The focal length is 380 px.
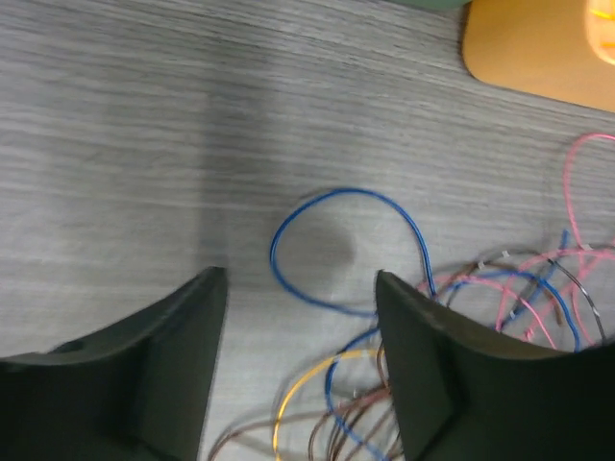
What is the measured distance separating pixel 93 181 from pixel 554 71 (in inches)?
6.43

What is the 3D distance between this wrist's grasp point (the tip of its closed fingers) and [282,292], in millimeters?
18

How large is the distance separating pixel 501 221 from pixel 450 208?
29 mm

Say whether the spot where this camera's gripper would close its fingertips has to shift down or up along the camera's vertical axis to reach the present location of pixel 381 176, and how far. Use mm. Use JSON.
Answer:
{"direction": "up", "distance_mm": 42}

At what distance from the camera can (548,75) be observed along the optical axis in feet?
0.426

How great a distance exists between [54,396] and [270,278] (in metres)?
0.112

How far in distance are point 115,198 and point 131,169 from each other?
12 mm

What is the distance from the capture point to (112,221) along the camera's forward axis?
0.140 metres

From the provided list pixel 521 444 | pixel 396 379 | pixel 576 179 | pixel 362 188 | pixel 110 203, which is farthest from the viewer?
pixel 576 179

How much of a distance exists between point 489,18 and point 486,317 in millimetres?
137

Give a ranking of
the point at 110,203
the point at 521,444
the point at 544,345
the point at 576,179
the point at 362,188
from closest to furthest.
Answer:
1. the point at 521,444
2. the point at 110,203
3. the point at 362,188
4. the point at 576,179
5. the point at 544,345

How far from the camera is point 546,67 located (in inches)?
4.84

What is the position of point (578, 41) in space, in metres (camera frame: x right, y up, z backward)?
(0.075, 0.053, -0.104)

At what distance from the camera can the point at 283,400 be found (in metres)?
0.177

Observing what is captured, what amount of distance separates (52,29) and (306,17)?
0.085 metres

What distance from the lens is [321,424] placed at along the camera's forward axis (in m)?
0.186

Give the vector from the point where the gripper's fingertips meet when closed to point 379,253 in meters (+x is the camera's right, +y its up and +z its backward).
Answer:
(0.035, 0.009, -0.020)

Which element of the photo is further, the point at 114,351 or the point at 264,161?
the point at 264,161

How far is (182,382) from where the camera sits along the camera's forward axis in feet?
0.304

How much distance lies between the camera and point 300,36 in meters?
0.139

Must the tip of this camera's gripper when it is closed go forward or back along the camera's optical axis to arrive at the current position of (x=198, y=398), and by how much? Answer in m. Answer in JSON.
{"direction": "back", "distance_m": 0.042}

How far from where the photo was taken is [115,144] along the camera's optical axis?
0.134 metres

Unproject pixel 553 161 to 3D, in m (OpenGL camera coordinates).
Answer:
(0.116, 0.034, -0.178)

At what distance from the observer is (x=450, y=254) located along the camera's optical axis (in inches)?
7.01

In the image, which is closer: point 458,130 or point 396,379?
point 396,379

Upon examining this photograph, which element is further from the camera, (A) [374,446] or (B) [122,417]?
(A) [374,446]

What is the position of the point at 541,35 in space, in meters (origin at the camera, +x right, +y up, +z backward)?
(0.071, 0.060, -0.113)
